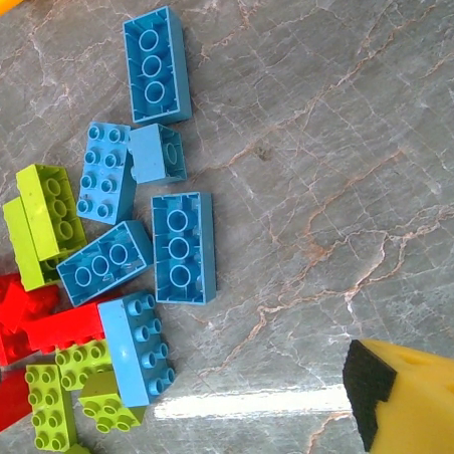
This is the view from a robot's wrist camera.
Which is safer from a crop that removes the top part of the photo, the lime green brick at pixel (100, 401) or the blue brick at pixel (155, 47)? Answer: the lime green brick
From the camera's view, which side of the gripper is the lime green brick at pixel (100, 401) not on, right or left? Answer: right
